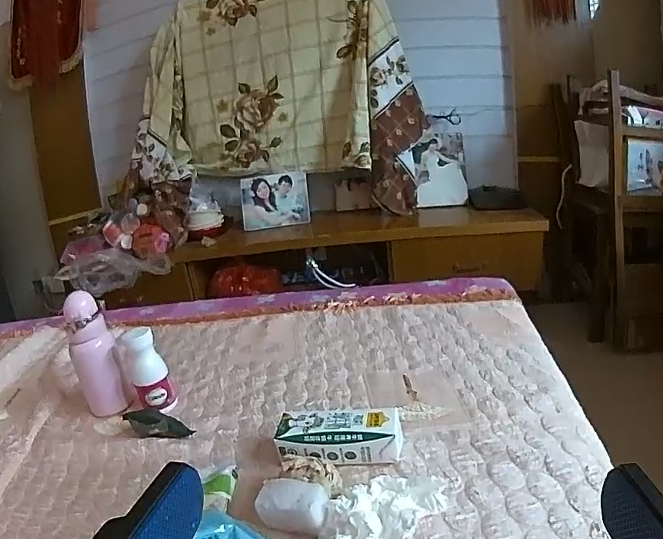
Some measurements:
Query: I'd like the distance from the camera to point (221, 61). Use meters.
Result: Roughly 1.633 m
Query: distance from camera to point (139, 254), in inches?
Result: Roughly 64.1 in
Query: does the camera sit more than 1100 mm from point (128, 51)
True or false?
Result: True
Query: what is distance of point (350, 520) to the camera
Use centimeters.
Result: Roughly 33.0 cm
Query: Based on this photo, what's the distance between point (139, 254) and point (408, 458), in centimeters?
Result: Roughly 144.3 cm
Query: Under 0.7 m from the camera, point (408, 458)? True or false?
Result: True
